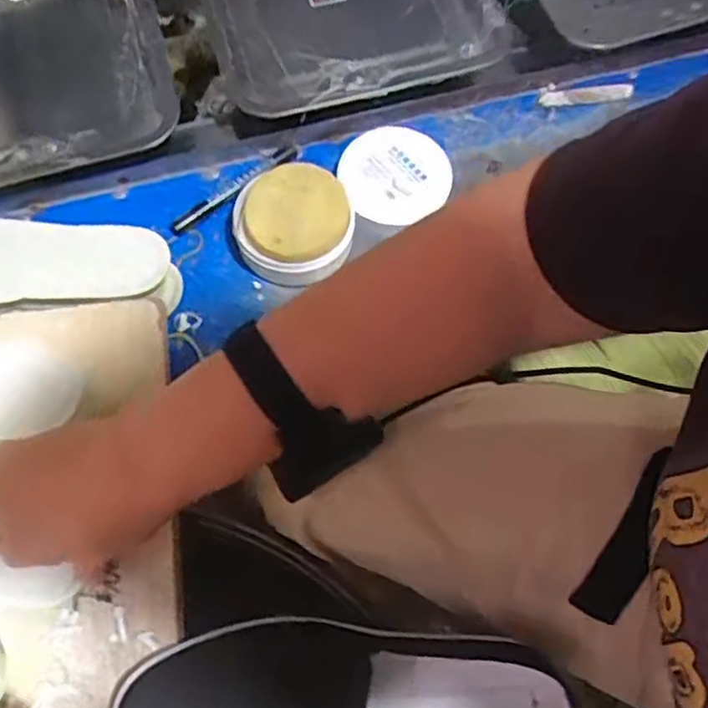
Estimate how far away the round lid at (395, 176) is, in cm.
61.8
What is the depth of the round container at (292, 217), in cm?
58.8
